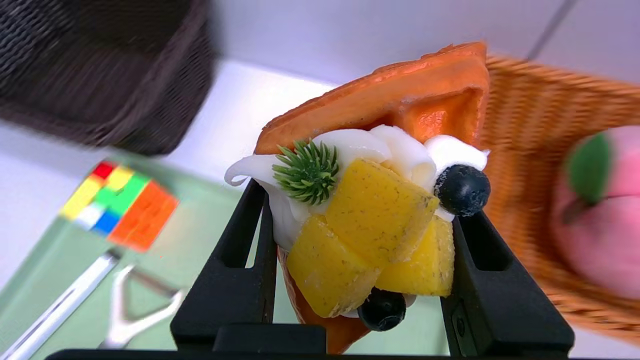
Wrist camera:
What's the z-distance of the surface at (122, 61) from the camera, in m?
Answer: 0.416 meters
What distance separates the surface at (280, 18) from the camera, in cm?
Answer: 33.0 centimeters
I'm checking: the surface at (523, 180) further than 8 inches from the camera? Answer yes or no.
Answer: yes
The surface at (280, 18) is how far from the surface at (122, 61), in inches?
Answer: 9.1 inches
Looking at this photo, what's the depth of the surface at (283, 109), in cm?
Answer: 38.5 centimeters
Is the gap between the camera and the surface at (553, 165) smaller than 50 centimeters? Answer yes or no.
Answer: yes
